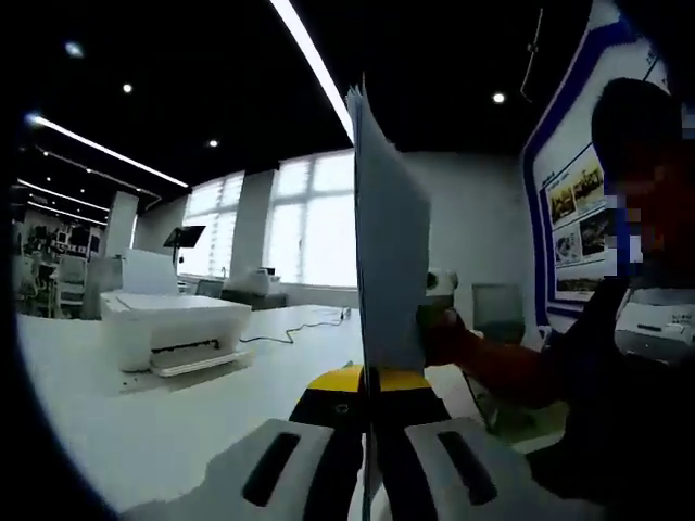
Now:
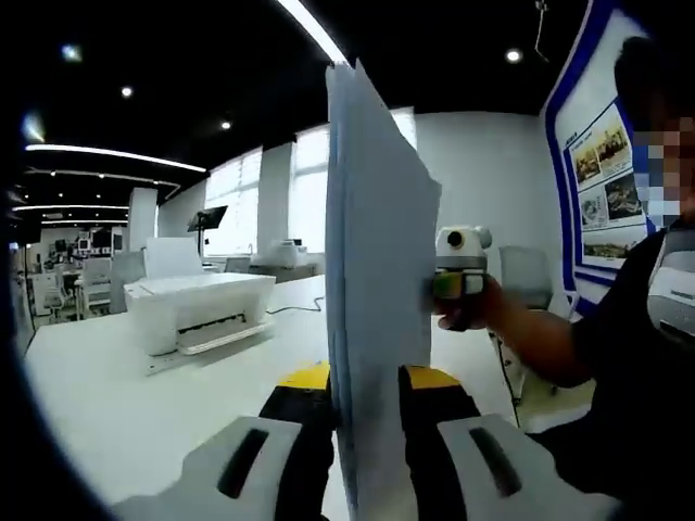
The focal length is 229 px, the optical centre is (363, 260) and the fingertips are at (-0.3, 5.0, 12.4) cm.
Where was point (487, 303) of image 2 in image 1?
[460, 342]
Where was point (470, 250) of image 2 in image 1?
[443, 289]
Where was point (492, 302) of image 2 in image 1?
[461, 339]
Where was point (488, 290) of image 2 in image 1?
[459, 324]
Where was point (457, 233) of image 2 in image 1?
[432, 275]
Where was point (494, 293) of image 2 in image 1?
[462, 329]
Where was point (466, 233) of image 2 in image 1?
[439, 275]
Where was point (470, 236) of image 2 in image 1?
[443, 276]
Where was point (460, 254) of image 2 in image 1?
[435, 293]
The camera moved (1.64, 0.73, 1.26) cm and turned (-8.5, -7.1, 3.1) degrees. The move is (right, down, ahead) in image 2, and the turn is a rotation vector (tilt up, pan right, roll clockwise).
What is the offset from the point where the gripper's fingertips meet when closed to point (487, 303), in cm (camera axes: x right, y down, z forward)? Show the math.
In image 1: (460, 342)
Lens distortion: too large to triangulate
Estimated depth ≈ 30.1 cm
Right of the camera ≈ 18.3 cm
Down from the camera ≈ 6.4 cm
Offset = (right, down, depth) − fingertips = (18.3, 6.4, 30.1) − (-0.3, 5.0, 12.4) = (18.6, 1.4, 17.7) cm
Between the fingers? no
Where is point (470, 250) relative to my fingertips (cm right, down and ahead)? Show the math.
In image 1: (443, 289)
Lens distortion: too large to triangulate
Estimated depth ≈ 29.6 cm
Right of the camera ≈ 15.0 cm
Down from the camera ≈ -1.4 cm
Offset = (right, down, depth) − fingertips = (15.0, -1.4, 29.6) − (-0.3, 5.0, 12.4) = (15.3, -6.4, 17.2) cm
Between the fingers? no
